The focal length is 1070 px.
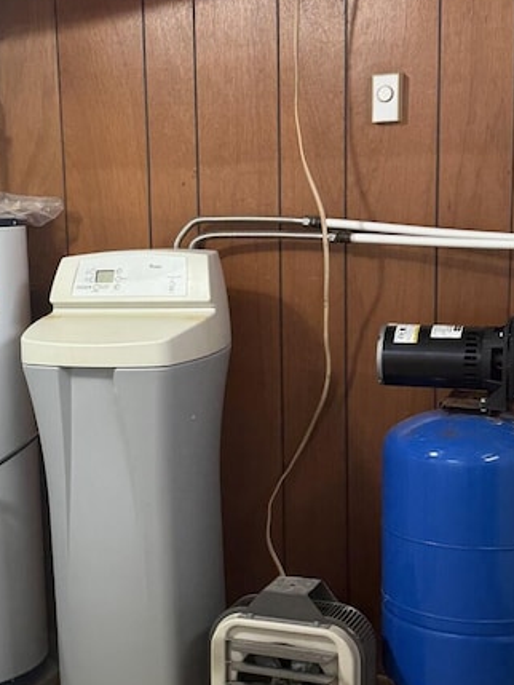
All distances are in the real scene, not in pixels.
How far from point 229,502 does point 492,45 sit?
1286 mm

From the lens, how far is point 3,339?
8.52ft

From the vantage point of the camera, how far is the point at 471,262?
8.45ft

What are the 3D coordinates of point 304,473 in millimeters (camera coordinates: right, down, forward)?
(120, 338, 2757)

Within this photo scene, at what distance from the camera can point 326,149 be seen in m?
2.66

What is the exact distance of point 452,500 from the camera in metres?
2.15

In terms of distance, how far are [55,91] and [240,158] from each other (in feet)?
1.82

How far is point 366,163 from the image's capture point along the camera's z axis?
8.63ft

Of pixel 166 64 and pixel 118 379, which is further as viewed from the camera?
pixel 166 64

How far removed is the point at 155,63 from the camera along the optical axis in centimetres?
277

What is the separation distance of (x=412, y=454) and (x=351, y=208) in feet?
2.37

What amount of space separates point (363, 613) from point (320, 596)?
194 millimetres

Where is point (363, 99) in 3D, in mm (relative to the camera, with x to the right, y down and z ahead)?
(250, -577, 2619)

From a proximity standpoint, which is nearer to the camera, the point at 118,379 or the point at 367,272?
the point at 118,379

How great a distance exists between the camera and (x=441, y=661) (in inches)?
86.5

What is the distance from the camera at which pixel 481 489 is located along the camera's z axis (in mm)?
2129

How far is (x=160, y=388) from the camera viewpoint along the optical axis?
2247mm

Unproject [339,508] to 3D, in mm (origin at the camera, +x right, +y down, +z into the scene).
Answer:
(208, 424, 2734)

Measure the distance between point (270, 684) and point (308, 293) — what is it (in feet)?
3.16

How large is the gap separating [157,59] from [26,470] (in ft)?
3.62

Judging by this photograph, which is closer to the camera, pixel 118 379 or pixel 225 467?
pixel 118 379
